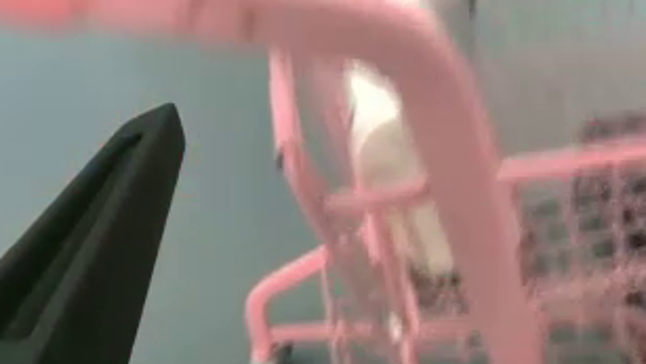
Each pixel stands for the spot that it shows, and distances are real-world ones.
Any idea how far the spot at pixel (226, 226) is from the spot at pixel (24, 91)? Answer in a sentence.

Measured point to point, the spot at pixel (226, 226) and the spot at pixel (24, 91) are 26.5 in apart.

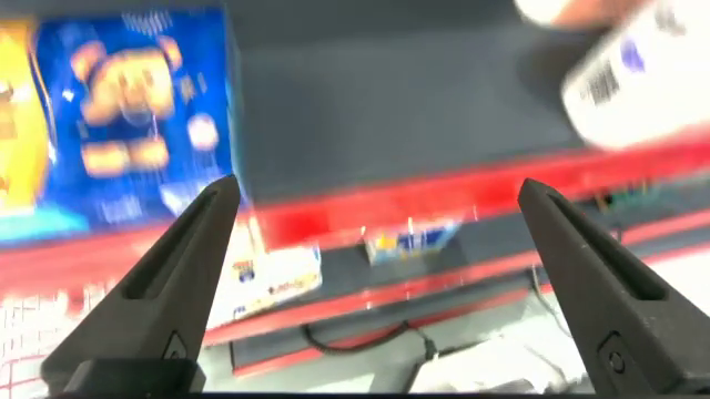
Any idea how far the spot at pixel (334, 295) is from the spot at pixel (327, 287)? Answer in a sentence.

Measured point to point, the spot at pixel (334, 295) and the spot at pixel (327, 287) are 0.7 in apart.

